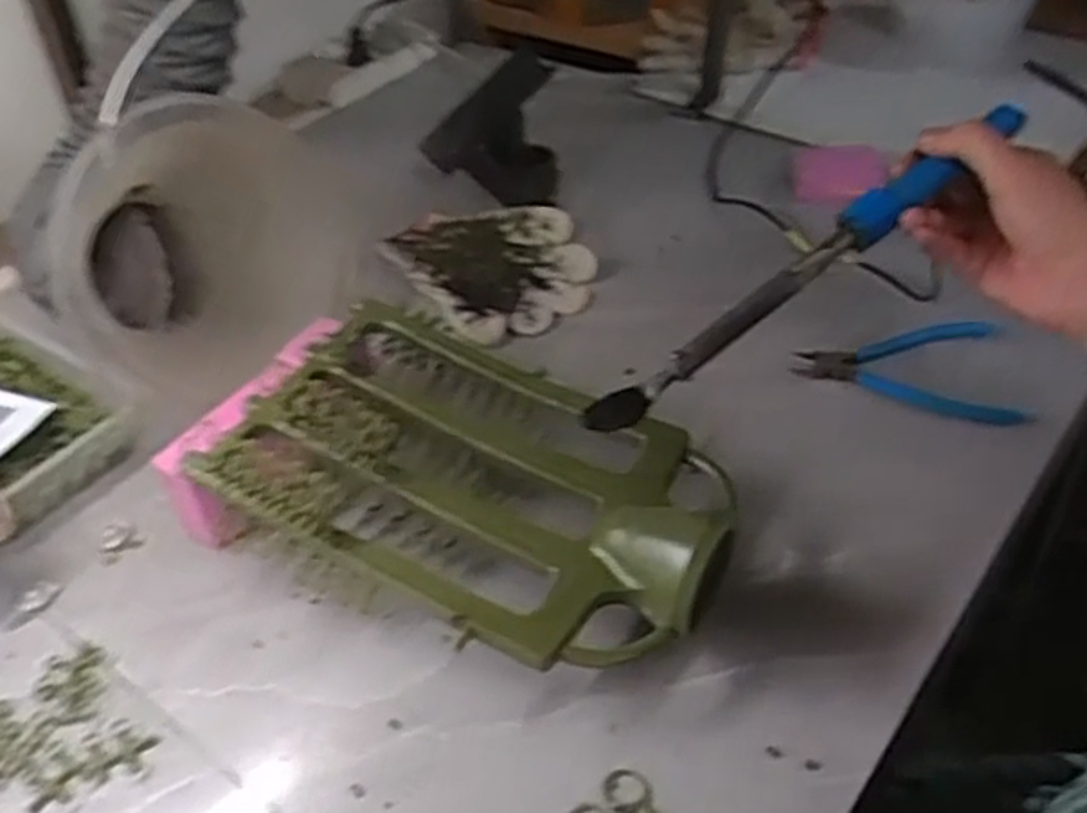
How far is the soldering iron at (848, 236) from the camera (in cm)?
53.8
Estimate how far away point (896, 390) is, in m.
0.708
